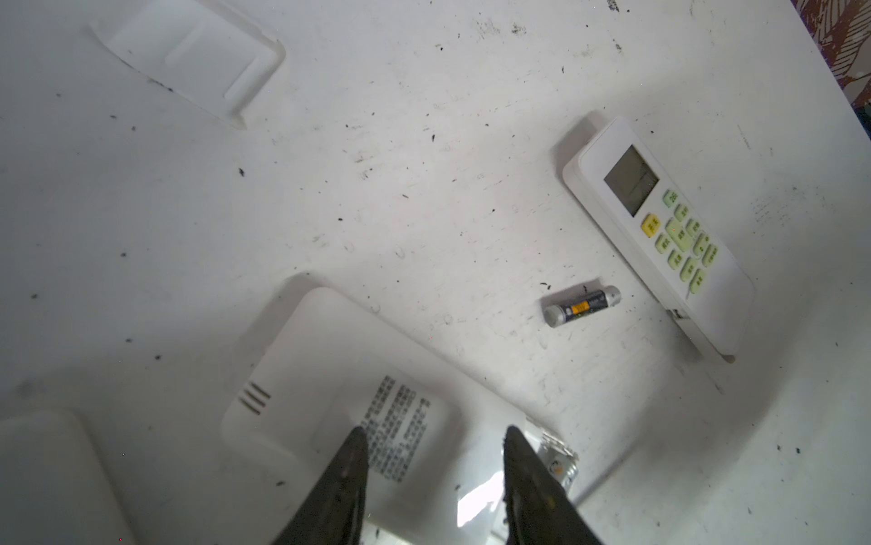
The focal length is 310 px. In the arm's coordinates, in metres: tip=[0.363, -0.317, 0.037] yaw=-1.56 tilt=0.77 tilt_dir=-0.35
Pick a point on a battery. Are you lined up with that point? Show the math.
Battery: at (560, 313)
Where the gripper would land if lowered straight down: (421, 434)
Gap right in the picture: about 0.068 m
Gap up in the picture: about 0.040 m
Picture right, in the arm's axes = (cos(yaw), sin(yaw)) = (cos(-1.56), sin(-1.56)) = (0.011, -1.000)
Picture up, in the arm's axes = (-sin(yaw), cos(yaw)) = (1.000, 0.011)
Move = gap right * picture right + gap up * picture up = 0.068 * (0.011, -1.000) + 0.040 * (1.000, 0.011) = (0.041, -0.068) m
Goal = tip + move = (0.363, -0.317) + (0.041, -0.068) = (0.404, -0.385) m
Distance to move = sqrt(0.041^2 + (-0.068)^2) = 0.079 m
Lined up (within 0.02 m)? 0.079 >= 0.02, so no
